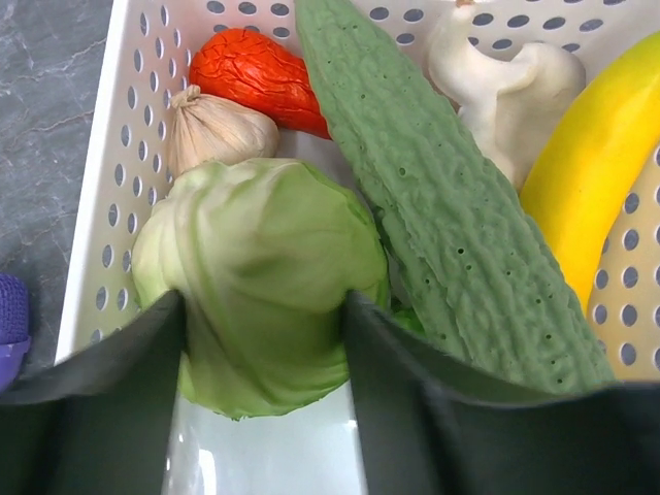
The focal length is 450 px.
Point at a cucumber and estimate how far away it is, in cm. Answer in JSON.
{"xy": [442, 206], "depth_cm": 14.8}
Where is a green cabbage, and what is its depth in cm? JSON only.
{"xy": [262, 248], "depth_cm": 12.8}
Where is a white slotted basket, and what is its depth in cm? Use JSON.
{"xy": [118, 175], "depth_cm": 16.0}
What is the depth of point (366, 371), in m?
0.111
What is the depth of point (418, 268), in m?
0.154
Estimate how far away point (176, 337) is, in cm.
12.7
